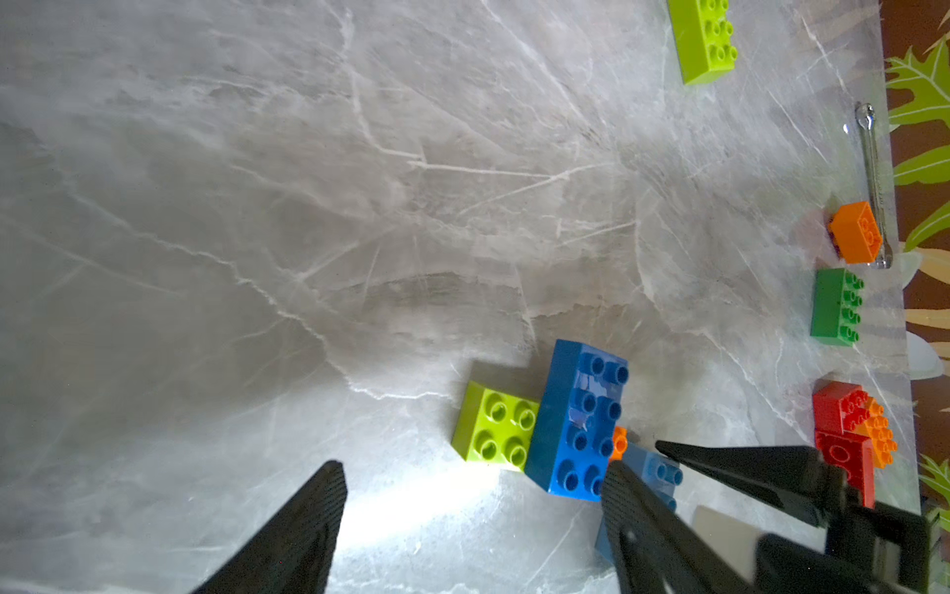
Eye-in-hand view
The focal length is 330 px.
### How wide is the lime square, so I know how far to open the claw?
about 3.7 cm

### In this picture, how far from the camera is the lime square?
about 15.7 cm

